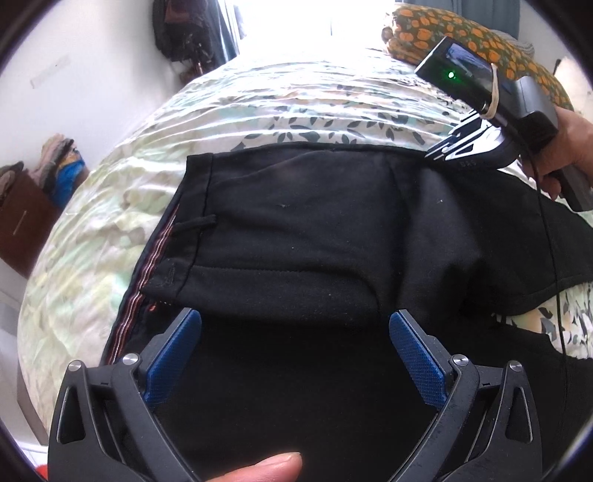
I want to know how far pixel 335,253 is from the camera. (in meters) 0.145
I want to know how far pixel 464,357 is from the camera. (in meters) 0.060
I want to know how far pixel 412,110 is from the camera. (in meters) 0.319
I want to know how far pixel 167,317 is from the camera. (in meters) 0.140
